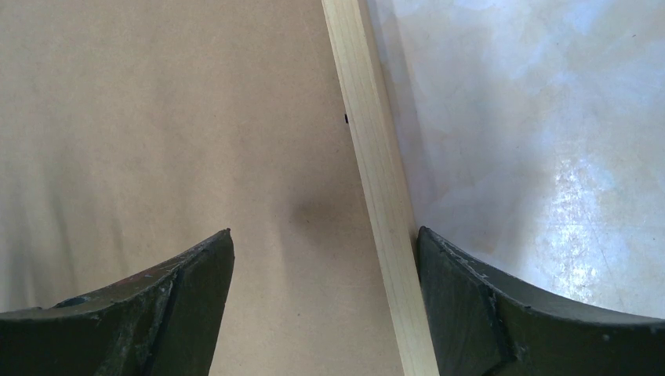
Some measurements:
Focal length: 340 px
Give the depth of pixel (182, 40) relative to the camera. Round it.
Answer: approximately 0.20 meters
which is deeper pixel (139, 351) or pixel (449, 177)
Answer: pixel (449, 177)
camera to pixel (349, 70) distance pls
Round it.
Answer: approximately 0.14 meters
